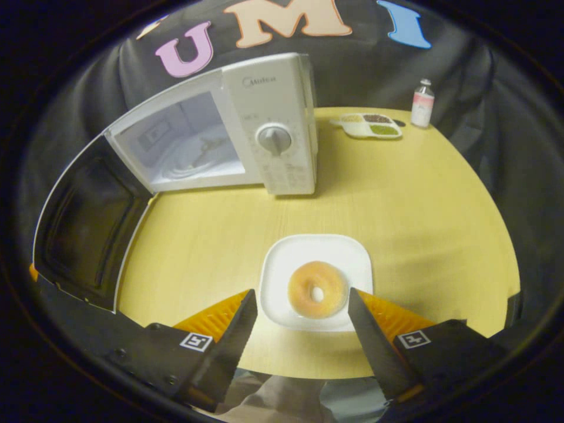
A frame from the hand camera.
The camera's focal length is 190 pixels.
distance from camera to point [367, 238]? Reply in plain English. The z-distance from the camera to point [367, 238] is 24.5 cm.
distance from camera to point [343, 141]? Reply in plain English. The z-distance from the camera to point [343, 141] is 40.1 cm.
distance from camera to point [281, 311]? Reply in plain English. The z-distance from the camera to point [281, 311] is 21.1 cm.
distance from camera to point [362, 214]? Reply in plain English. The z-distance from the camera to point [362, 214] is 27.2 cm.
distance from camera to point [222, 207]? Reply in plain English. The z-distance from the camera to point [222, 207] is 35.4 cm.
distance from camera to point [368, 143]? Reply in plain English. The z-distance from the camera to point [368, 143] is 37.9 cm.
